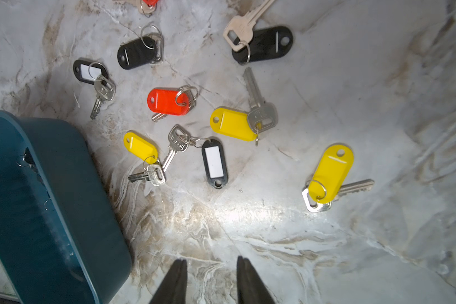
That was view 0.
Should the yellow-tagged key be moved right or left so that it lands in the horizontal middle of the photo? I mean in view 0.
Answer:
left
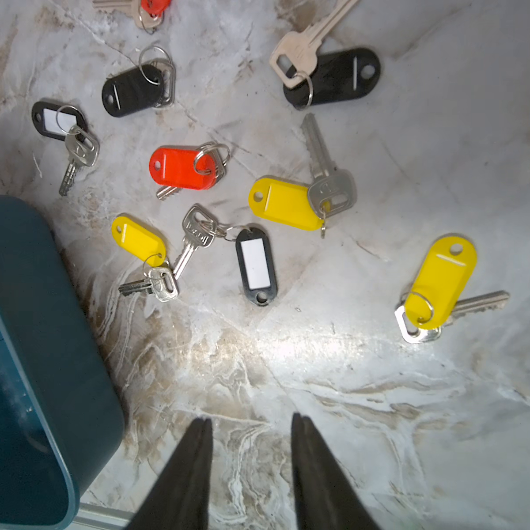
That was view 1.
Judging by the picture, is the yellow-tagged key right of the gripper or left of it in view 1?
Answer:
right
